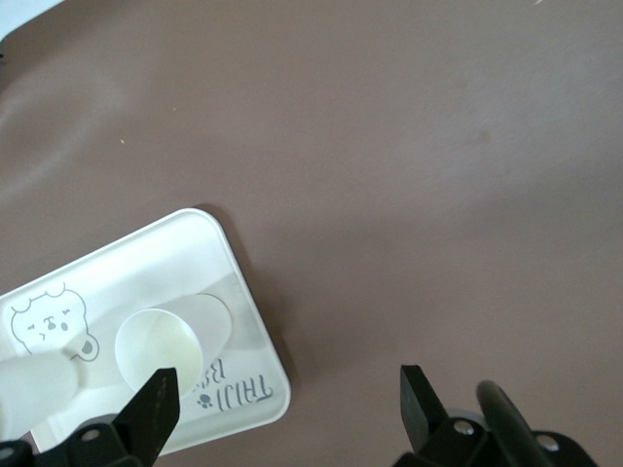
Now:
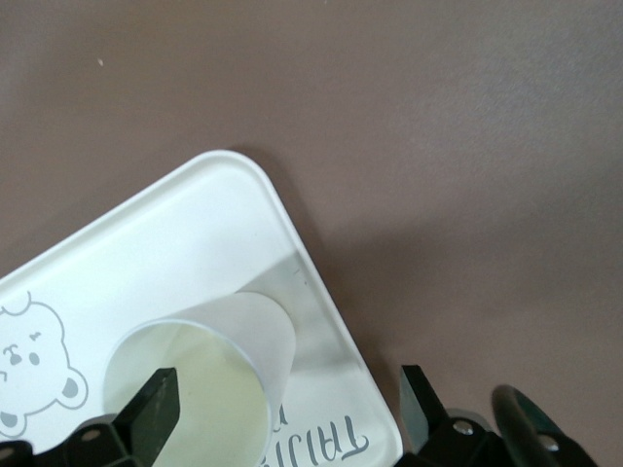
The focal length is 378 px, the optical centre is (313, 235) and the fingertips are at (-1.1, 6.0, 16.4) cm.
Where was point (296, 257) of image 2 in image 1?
[234, 275]
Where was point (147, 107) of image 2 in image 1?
[149, 173]
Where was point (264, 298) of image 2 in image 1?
[213, 298]
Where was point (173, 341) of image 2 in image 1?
[155, 322]
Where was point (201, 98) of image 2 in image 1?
[183, 172]
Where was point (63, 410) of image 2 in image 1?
[81, 361]
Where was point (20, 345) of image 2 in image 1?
[56, 317]
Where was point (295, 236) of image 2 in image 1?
[234, 264]
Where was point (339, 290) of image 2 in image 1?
[260, 297]
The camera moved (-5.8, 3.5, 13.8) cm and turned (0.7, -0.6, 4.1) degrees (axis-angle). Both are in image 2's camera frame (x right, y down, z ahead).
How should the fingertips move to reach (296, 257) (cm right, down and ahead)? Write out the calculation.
Match in image 1: (234, 275)
Lens distortion: small
With the camera's turn undone = (234, 275) rotated by (-0.7, 0.6, -4.1) degrees = (241, 285)
Disparity in x = 241 - 296 = -55 px
Pixels from centre = 241 - 313 = -72 px
Depth = (focal length * move right - pixels from centre * move ahead) / disparity = (378 * (-5.8) - (-72) * 13.8) / (-55) = (-2192.4 - (-993.6)) / (-55) = -1198.8 / (-55) = 21.8 cm
Right of the camera = (x - centre x) * depth / focal length = (296 - 313) * 21.8 / 378 = -1.0 cm
Down from the camera = (y - centre y) * depth / focal length = (257 - 235) * 21.8 / 378 = 1.3 cm
From the fingertips = (right, down, depth) - fingertips = (-1.0, 1.3, 21.8) - (-1.1, 6.0, 16.4) = (0.1, -4.7, 5.4) cm
Between the fingers? no
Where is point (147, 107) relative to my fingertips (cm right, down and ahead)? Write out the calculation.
Match in image 1: (149, 173)
Lens distortion: small
With the camera's turn undone = (149, 173) rotated by (-0.7, 0.6, -4.1) degrees = (150, 190)
Disparity in y = 190 - 107 = 83 px
Pixels from centre = 190 - 235 = -45 px
Depth = (focal length * move down - pixels from centre * move ahead) / disparity = (378 * 3.5 - (-45) * 13.8) / 83 = (1323 - (-621)) / 83 = 1944 / 83 = 23.4 cm
Right of the camera = (x - centre x) * depth / focal length = (147 - 313) * 23.4 / 378 = -10.3 cm
Down from the camera = (y - centre y) * depth / focal length = (107 - 235) * 23.4 / 378 = -7.9 cm
From the fingertips = (right, down, depth) - fingertips = (-10.3, -7.9, 23.4) - (-1.1, 6.0, 16.4) = (-9.2, -13.9, 7.0) cm
Between the fingers? no
